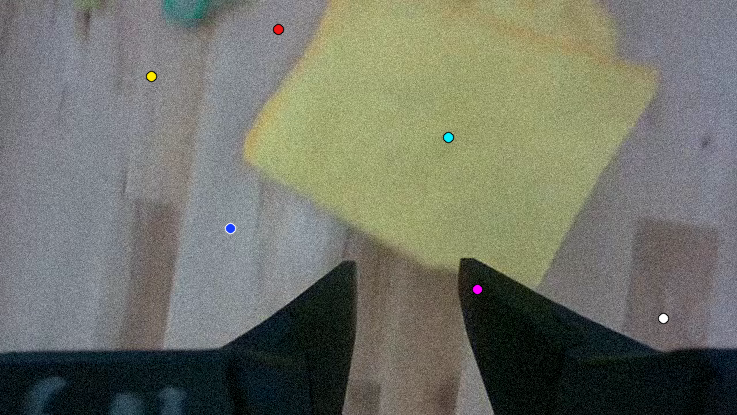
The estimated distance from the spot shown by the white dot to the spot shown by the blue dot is 0.254 m.
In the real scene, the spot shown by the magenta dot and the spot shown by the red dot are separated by 0.202 m, point to point.
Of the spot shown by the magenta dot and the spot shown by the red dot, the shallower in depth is the spot shown by the magenta dot.
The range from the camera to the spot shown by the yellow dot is 0.225 m.
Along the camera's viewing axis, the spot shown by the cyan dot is 0.198 m out.
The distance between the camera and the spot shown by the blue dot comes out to 0.220 m.
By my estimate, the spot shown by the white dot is 0.209 m from the camera.
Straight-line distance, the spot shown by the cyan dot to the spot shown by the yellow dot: 0.182 m.
